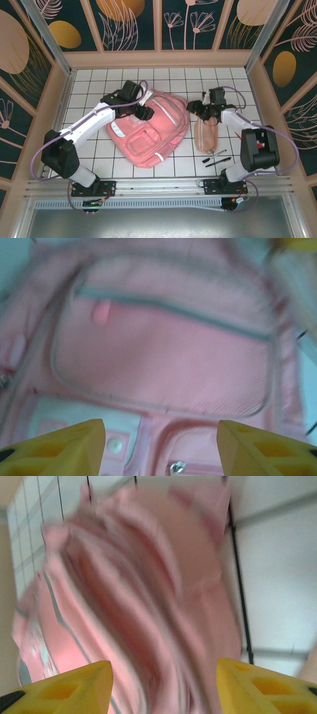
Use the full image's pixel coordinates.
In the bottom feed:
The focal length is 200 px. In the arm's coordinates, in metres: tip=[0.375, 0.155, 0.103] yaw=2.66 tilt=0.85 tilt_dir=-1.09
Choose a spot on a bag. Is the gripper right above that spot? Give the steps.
Bag: pixel (138, 605)
Going straight down, the gripper lands at: (231, 640)
Error right in the image ~ -0.043 m
Error up in the image ~ 0.028 m
Image right, in the arm's axes = (cos(yaw), sin(yaw)) = (cos(2.66), sin(2.66)) = (-0.886, 0.463)
Image up, in the arm's axes = (-sin(yaw), cos(yaw)) = (-0.463, -0.886)
Move = error right * image right + error up * image up = -0.043 * (-0.886, 0.463) + 0.028 * (-0.463, -0.886) = (0.025, -0.045) m
Goal = tip + move = (0.375, 0.155) + (0.025, -0.045) = (0.400, 0.110) m
Distance to move = sqrt(0.025**2 + (-0.045)**2) = 0.051 m
Lined up (within 0.02 m)? 0.051 >= 0.02, so no
